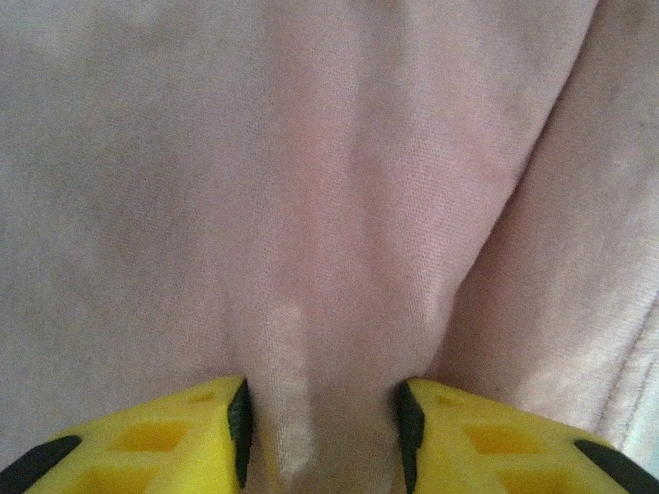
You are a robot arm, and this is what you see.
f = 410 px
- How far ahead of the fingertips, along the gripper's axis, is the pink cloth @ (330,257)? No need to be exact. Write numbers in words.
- ten millimetres
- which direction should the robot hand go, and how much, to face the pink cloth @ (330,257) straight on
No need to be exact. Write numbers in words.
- right: one millimetre, up: thirty-one millimetres
